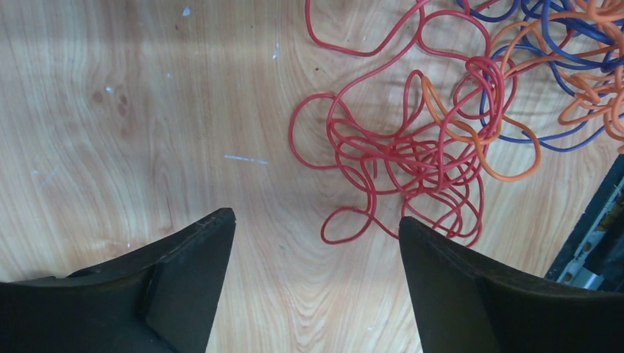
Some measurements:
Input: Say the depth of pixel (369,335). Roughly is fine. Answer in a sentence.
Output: I'd say 24cm.
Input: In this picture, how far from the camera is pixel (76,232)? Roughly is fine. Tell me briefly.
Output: Maybe 18cm.
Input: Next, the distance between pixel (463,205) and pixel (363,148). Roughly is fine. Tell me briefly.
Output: Around 8cm.
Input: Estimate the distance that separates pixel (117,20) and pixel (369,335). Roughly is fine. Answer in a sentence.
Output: It comes to 25cm.
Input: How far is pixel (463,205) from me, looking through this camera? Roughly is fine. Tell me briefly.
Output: 19cm or so.
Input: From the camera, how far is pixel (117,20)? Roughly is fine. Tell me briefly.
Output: Approximately 13cm.
